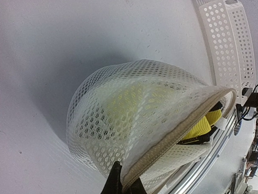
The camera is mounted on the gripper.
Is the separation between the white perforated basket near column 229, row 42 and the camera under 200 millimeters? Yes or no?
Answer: no
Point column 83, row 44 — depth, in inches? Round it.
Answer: Approximately 7 inches.
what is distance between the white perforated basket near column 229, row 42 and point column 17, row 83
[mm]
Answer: Best guess: 425 millimeters.
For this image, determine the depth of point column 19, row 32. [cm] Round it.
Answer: Somewhere near 14 centimeters.
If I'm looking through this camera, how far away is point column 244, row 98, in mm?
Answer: 317 millimeters, roughly.
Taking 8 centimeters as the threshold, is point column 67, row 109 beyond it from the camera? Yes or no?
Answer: yes
